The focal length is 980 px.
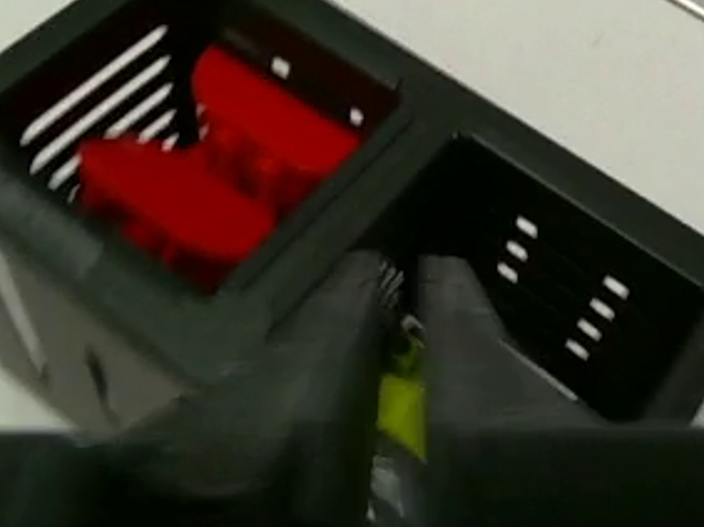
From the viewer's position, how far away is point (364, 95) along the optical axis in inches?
10.26

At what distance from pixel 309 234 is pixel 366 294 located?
10.1 cm

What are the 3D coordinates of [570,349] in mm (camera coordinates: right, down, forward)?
(64, 25, 285)

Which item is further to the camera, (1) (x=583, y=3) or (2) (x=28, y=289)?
(1) (x=583, y=3)

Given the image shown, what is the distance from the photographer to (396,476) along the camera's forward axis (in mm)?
200

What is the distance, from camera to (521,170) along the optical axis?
0.24 meters

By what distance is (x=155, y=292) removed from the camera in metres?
0.22

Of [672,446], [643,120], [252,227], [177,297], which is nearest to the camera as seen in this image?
[672,446]

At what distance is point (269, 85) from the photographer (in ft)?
0.93

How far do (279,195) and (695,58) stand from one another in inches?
10.16

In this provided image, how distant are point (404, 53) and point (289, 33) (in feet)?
0.10

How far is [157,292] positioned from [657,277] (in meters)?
0.12

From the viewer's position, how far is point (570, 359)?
0.29 meters

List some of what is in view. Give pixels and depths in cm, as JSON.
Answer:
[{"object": "black box", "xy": [558, 284], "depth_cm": 26.7}]

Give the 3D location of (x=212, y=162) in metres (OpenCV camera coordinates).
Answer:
(-0.040, -0.029, 0.285)

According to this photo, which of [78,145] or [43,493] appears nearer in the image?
[43,493]

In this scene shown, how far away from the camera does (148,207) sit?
0.862 ft

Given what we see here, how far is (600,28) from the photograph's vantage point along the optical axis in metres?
0.45
